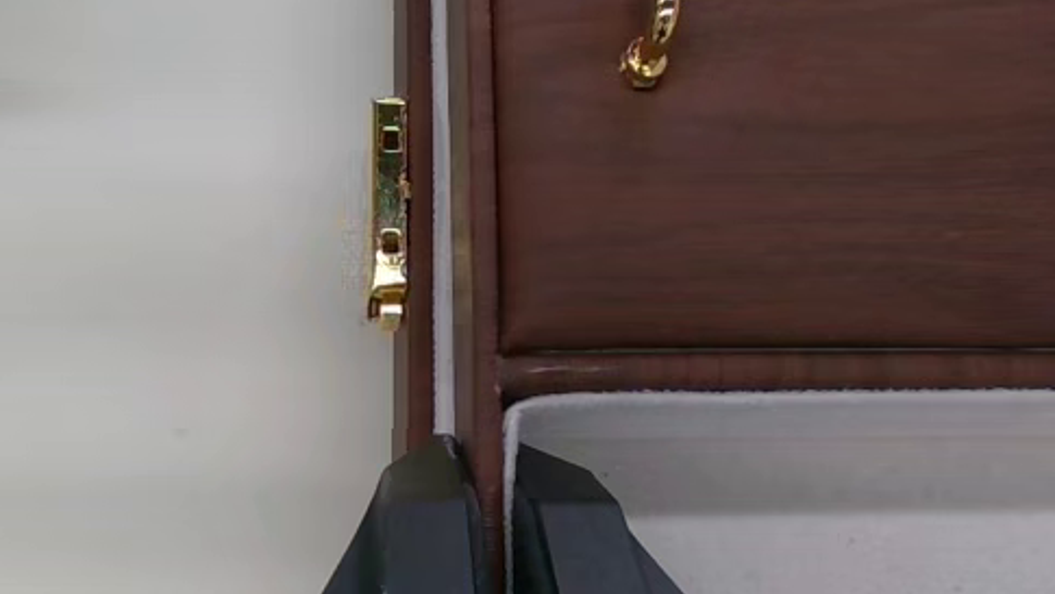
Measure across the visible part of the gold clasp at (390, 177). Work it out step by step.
Actual size ≈ 3.6 cm
Endpoints: (386, 322), (393, 96)
Size in the image = √((393 − 386)² + (322 − 96)²) = 226 px
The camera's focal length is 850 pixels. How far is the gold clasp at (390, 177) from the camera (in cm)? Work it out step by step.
Distance from the camera = focal length × actual size / size in the image = 850 × 3.6 / 226 = 13.5 cm
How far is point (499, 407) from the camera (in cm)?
8.4
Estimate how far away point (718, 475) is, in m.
0.105
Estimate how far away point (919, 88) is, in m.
0.095
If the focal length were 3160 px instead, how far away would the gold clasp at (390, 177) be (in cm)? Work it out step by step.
Distance from the camera = focal length × actual size / size in the image = 3160 × 3.6 / 226 = 50.3 cm
